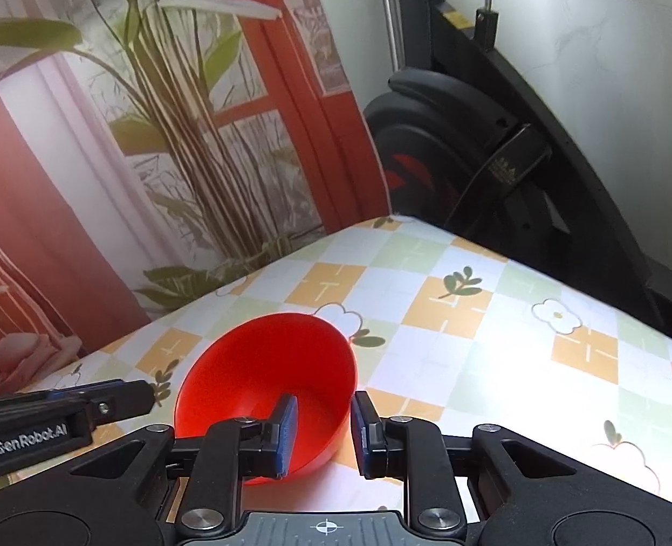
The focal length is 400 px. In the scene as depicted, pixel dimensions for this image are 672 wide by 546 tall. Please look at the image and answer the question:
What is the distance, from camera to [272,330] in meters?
0.243

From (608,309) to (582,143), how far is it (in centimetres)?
50.4

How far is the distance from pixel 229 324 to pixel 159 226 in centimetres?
22.1

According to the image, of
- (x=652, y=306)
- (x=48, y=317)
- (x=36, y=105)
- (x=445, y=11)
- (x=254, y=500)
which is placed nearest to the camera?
(x=254, y=500)

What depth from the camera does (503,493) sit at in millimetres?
62

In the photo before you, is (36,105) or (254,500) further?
(36,105)

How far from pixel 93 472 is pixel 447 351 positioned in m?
0.244

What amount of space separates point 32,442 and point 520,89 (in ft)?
1.749

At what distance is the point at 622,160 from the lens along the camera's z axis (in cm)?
58.0

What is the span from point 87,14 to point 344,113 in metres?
0.360

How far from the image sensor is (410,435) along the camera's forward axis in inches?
3.48

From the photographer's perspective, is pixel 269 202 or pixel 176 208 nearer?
pixel 176 208

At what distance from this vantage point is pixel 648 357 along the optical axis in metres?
0.245

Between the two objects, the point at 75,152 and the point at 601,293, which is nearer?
the point at 75,152

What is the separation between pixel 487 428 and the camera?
8.9 centimetres

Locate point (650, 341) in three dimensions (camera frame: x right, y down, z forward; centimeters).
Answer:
(26.8, 5.1, 26.2)

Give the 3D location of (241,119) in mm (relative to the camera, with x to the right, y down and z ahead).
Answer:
(-117, -195, 473)

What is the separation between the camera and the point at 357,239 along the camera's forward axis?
403 mm

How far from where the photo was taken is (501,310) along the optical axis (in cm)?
29.2

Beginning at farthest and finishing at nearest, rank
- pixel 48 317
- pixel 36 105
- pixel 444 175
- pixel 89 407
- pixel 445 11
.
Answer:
pixel 444 175 → pixel 48 317 → pixel 445 11 → pixel 36 105 → pixel 89 407

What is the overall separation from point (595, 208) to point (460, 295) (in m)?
0.242

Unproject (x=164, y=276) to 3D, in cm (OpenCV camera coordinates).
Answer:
(-24.0, 0.2, 53.3)

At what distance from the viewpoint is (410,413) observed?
0.245 meters
